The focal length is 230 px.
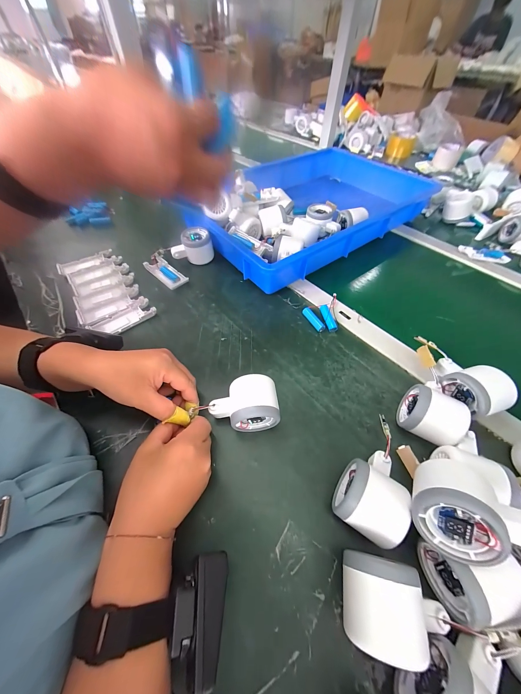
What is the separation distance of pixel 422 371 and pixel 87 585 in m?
0.42

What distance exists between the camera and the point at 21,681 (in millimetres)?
132

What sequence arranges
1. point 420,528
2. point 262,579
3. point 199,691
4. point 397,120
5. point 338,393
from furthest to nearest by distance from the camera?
1. point 397,120
2. point 338,393
3. point 262,579
4. point 420,528
5. point 199,691

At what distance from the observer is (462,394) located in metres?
0.29

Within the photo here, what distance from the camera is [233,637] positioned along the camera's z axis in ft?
0.65

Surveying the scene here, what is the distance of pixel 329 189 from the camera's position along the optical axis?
0.70 meters

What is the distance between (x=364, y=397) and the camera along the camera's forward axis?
327 mm

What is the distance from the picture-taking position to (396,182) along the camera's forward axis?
0.64 m

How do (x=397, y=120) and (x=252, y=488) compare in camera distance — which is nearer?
(x=252, y=488)

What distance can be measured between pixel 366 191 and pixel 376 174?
0.165 ft

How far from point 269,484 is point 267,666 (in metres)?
0.13

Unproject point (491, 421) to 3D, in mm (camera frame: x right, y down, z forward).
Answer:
(302, 97, 304)

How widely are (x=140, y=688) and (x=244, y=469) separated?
0.16 metres

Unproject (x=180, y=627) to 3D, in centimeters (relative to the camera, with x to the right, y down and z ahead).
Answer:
(-5.7, 20.0, 16.7)

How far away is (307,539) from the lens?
0.24 m

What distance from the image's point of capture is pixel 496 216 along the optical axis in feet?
1.90

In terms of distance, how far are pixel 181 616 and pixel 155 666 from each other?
0.04m

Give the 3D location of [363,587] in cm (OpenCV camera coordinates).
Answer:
(8.1, 18.9, 18.3)

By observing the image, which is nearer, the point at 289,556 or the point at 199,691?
the point at 199,691

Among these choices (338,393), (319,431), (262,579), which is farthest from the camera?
(338,393)

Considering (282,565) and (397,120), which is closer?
(282,565)

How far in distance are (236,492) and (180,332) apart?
253 mm

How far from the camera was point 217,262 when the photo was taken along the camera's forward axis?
0.49m
